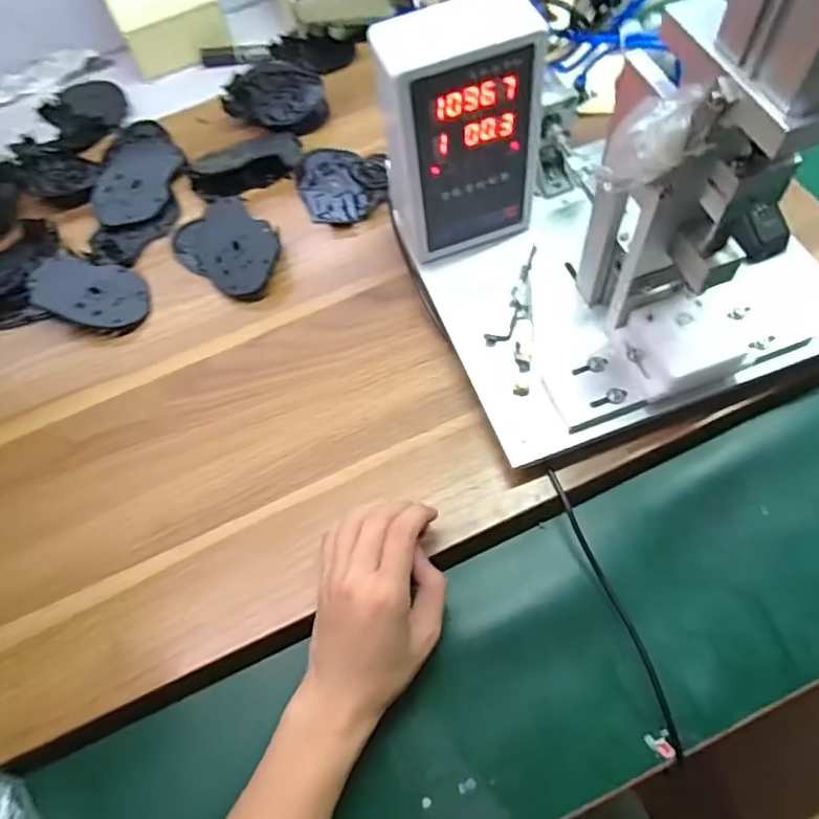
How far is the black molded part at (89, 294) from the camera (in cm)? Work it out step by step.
Edge pixels: (28, 280), (151, 310)
True span ≈ 11.9 cm
Apparent span = sqrt((151 - 28)^2 + (310 - 280)^2) = 127 px
Focal length ≈ 610 px
Depth = focal length * true span / apparent span = 610 * 11.9 / 127 = 57.2 cm
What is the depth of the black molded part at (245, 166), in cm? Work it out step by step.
Edge pixels: (191, 183), (302, 149)
True span ≈ 12.1 cm
Apparent span = sqrt((302 - 191)^2 + (183 - 149)^2) = 116 px
Depth = focal length * true span / apparent span = 610 * 12.1 / 116 = 63.6 cm
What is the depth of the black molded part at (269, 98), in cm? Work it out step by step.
Edge pixels: (226, 84), (330, 114)
True span ≈ 11.9 cm
Apparent span = sqrt((330 - 226)^2 + (114 - 84)^2) = 108 px
Depth = focal length * true span / apparent span = 610 * 11.9 / 108 = 67.2 cm
